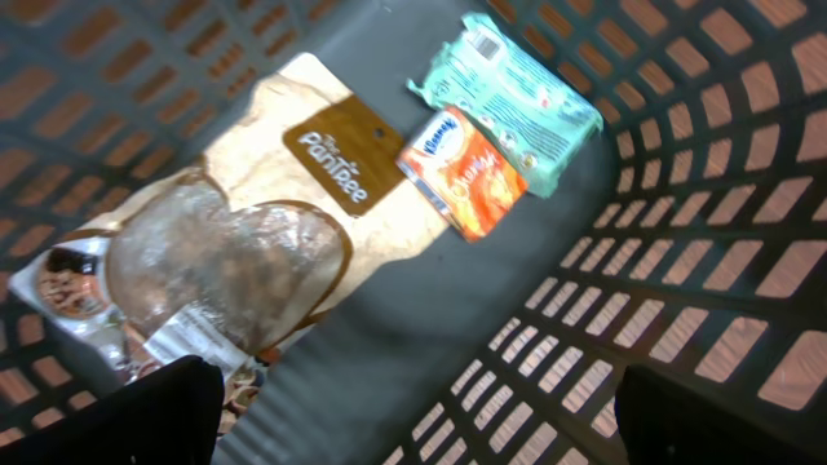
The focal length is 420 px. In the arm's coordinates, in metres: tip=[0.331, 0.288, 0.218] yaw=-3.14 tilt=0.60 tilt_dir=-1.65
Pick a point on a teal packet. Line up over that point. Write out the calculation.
Teal packet: at (486, 78)
Going straight down, the gripper lands at: (396, 322)
Error right in the image ≈ 0.056 m
Error up in the image ≈ 0.163 m
Image right, in the arm's axes = (cos(yaw), sin(yaw)) = (cos(-3.14), sin(-3.14)) = (-1.000, -0.002)
Image up, in the arm's axes = (-sin(yaw), cos(yaw)) = (0.002, -1.000)
Move = error right * image right + error up * image up = 0.056 * (-1.000, -0.002) + 0.163 * (0.002, -1.000) = (-0.056, -0.163) m
Goal = tip + move = (0.331, 0.288) + (-0.056, -0.163) = (0.275, 0.125) m
Length of the move = sqrt((-0.056)^2 + (-0.163)^2) = 0.172 m
Lined up already (within 0.02 m)? 0.172 >= 0.02, so no
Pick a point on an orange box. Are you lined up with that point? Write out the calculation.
Orange box: at (458, 168)
Going straight down, the gripper lands at: (396, 322)
Error right in the image ≈ 0.036 m
Error up in the image ≈ 0.098 m
Image right, in the arm's axes = (cos(yaw), sin(yaw)) = (cos(-3.14), sin(-3.14)) = (-1.000, -0.002)
Image up, in the arm's axes = (-sin(yaw), cos(yaw)) = (0.002, -1.000)
Move = error right * image right + error up * image up = 0.036 * (-1.000, -0.002) + 0.098 * (0.002, -1.000) = (-0.036, -0.098) m
Goal = tip + move = (0.331, 0.288) + (-0.036, -0.098) = (0.295, 0.190) m
Length of the move = sqrt((-0.036)^2 + (-0.098)^2) = 0.104 m
Lined up (within 0.02 m)? 0.104 >= 0.02, so no
